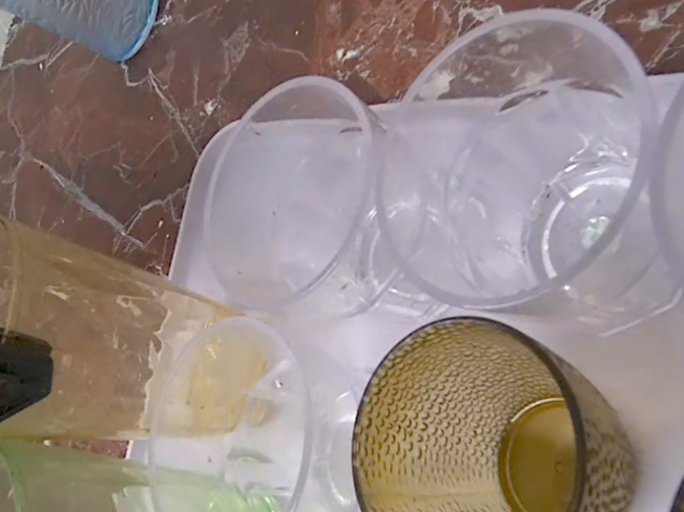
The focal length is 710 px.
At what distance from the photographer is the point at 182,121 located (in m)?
0.479

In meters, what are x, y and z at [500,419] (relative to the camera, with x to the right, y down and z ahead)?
(0.058, 0.058, 0.272)

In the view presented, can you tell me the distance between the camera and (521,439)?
0.888 feet

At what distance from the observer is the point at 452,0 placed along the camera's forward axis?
356 mm

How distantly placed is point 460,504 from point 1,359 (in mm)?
166

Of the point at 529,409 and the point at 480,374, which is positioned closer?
the point at 480,374

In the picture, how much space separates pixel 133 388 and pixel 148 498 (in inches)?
1.60

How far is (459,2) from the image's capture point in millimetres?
354

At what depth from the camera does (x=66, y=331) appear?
0.259m

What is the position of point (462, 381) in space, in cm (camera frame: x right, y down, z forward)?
(4.0, 4.1, 25.0)

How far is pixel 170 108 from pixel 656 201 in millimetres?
381

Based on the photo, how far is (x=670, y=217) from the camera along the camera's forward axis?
6.93 inches

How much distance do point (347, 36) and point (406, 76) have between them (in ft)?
0.178

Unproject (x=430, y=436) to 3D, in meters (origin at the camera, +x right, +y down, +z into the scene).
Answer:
(0.029, 0.060, 0.251)

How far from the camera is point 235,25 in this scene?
0.467 m

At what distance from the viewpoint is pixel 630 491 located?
225 millimetres

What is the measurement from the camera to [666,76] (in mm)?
265

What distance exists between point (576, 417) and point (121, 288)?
17.3cm

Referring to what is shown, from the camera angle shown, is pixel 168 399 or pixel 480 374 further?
pixel 168 399

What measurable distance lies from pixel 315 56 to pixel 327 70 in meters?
0.016
